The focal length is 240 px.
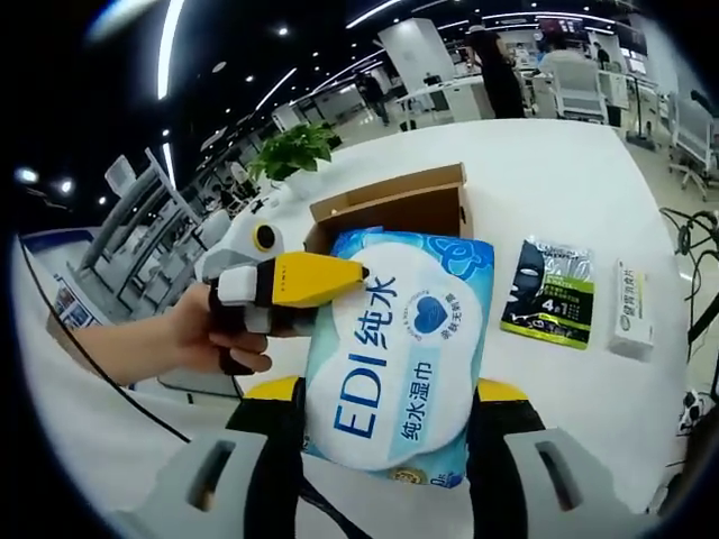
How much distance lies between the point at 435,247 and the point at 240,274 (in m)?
0.114

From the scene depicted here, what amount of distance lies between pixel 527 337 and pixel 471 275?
198 mm

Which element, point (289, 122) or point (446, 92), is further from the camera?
point (289, 122)

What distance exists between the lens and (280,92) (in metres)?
4.225

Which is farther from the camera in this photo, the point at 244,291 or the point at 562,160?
the point at 562,160

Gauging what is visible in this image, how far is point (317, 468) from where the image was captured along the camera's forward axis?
0.217 metres

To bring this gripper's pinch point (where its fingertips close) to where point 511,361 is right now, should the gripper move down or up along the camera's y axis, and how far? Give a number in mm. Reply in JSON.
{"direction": "down", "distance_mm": 41}

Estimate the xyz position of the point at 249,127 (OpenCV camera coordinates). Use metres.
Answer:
(-3.215, -3.696, 4.420)

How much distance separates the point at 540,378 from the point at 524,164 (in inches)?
19.39

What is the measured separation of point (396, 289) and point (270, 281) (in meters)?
0.070

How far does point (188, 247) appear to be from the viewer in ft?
6.470

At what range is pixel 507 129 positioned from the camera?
2.049 feet

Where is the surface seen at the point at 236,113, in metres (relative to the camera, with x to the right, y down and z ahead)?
(-3.341, -3.792, 3.840)

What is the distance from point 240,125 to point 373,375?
21.576ft

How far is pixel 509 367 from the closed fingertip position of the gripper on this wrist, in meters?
0.169

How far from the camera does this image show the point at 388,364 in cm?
9.3

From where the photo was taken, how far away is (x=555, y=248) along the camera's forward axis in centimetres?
27.7

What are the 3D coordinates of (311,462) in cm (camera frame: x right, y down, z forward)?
(-8.6, 24.3, 22.6)

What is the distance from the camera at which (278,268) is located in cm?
12.1

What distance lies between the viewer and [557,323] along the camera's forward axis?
0.703ft

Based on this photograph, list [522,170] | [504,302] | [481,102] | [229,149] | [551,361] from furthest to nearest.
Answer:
[229,149] → [481,102] → [522,170] → [504,302] → [551,361]

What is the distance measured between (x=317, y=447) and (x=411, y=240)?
0.111 meters

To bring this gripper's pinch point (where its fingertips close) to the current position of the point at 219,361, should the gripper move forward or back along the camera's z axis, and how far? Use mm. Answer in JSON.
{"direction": "forward", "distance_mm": 45}

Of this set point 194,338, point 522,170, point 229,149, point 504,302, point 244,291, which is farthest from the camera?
point 229,149

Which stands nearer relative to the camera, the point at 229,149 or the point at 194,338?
the point at 194,338

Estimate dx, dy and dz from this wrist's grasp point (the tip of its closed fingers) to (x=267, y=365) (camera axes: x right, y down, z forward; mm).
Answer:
(-112, 28, 61)

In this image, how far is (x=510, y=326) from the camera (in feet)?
0.808
